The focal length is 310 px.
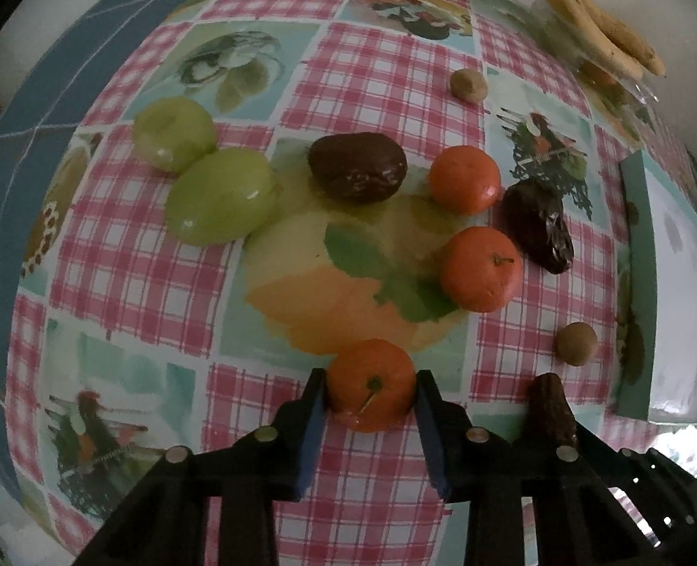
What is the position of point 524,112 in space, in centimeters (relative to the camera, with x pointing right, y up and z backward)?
(13.2, 13.4, -17.8)

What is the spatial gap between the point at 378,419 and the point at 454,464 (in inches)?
1.66

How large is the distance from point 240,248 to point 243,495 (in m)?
0.108

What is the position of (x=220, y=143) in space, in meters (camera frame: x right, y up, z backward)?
(-0.072, 0.078, -0.146)

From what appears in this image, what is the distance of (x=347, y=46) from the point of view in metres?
0.170

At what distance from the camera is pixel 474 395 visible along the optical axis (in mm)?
134

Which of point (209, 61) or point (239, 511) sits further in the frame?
point (209, 61)

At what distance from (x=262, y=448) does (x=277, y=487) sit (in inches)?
0.48

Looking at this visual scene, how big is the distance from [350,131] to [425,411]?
0.144 meters

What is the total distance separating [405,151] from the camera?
0.157m

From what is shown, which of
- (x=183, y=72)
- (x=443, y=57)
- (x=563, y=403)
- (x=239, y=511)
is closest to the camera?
(x=239, y=511)

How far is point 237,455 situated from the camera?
0.227ft

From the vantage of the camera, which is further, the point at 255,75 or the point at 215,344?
the point at 255,75

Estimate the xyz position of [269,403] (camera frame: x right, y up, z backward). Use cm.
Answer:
(-3.5, -5.3, -12.4)

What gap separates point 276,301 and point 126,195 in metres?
0.112

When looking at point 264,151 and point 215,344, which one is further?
point 264,151

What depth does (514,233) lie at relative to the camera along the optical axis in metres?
0.148

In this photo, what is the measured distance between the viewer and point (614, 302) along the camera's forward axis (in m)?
0.159

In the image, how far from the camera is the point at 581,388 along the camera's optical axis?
143 millimetres

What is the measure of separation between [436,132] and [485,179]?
2.21 inches

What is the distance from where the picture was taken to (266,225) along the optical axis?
0.140 metres

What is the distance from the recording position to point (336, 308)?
13.6 centimetres

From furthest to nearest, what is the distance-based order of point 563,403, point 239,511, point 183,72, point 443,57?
point 443,57 → point 183,72 → point 563,403 → point 239,511
